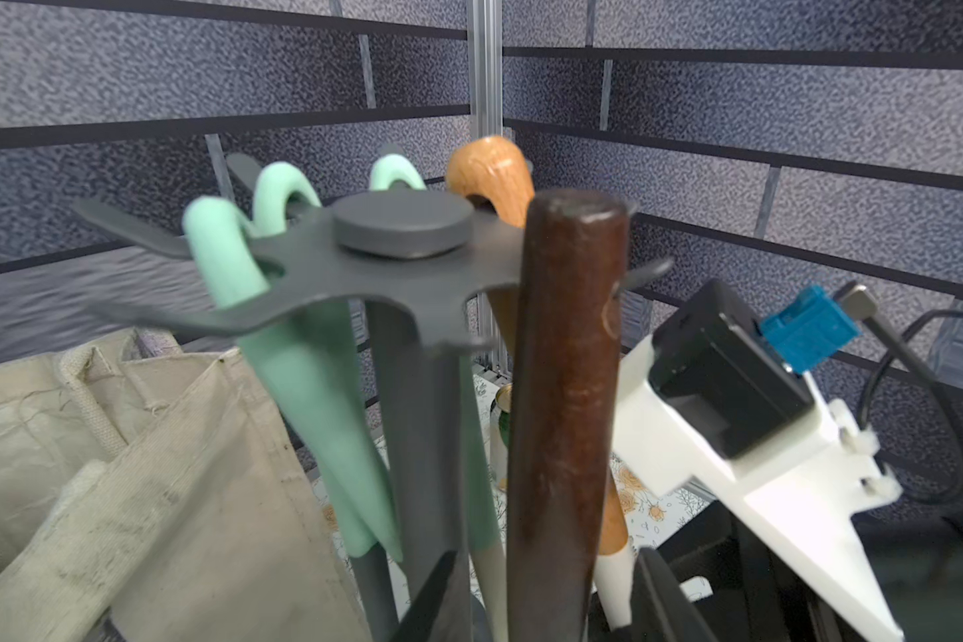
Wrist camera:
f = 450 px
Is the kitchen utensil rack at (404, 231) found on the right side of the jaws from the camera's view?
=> Nope.
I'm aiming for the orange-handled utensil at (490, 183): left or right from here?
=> Left.
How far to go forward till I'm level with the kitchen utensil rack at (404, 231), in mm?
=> Roughly 14 mm.
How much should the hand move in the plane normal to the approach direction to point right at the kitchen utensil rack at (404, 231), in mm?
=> Left: 24 mm, up: 65 mm.
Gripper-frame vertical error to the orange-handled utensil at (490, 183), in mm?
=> Up: 66 mm.
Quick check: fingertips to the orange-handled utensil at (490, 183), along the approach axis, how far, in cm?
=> Roughly 4.7 cm.
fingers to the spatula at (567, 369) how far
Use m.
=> Roughly 0.046 m.
